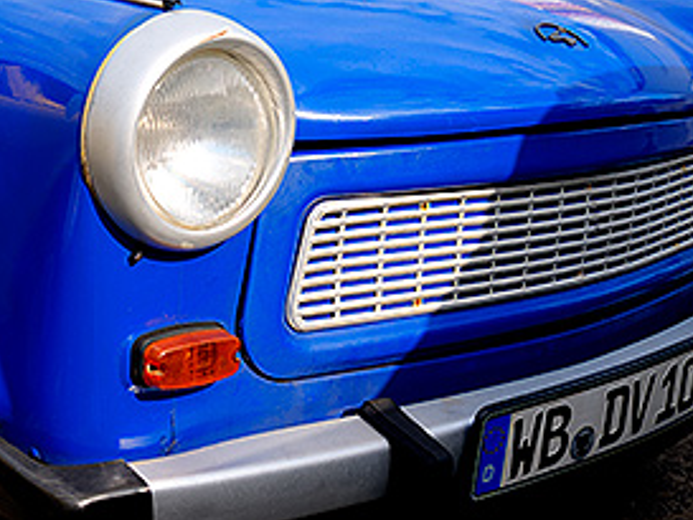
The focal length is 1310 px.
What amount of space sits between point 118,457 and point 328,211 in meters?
0.49

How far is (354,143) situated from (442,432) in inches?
18.7

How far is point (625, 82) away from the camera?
2.52m

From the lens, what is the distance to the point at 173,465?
1.92 meters

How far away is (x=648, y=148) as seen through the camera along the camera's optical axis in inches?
102

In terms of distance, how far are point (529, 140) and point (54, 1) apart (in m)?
0.84

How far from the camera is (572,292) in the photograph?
8.04 ft

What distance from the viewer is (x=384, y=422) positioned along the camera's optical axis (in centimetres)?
210

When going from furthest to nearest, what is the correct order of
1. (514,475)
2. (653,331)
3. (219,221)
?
1. (653,331)
2. (514,475)
3. (219,221)

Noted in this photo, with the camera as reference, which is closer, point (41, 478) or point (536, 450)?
point (41, 478)

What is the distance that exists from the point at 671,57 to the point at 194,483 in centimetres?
143

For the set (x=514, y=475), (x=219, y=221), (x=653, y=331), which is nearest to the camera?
(x=219, y=221)

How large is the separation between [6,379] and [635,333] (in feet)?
4.17

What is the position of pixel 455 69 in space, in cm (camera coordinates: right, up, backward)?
(18, 32, -223)

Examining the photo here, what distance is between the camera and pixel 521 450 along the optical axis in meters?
2.25

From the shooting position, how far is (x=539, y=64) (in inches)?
93.6

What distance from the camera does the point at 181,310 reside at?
194 centimetres

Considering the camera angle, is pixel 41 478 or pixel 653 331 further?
pixel 653 331

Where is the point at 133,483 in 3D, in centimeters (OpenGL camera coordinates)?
(-30, -32, -187)

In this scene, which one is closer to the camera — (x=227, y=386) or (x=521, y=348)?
(x=227, y=386)

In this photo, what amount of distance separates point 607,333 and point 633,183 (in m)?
0.29

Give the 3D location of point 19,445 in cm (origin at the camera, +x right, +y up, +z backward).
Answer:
(-49, -28, -197)

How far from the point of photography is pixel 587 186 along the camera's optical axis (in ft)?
8.02
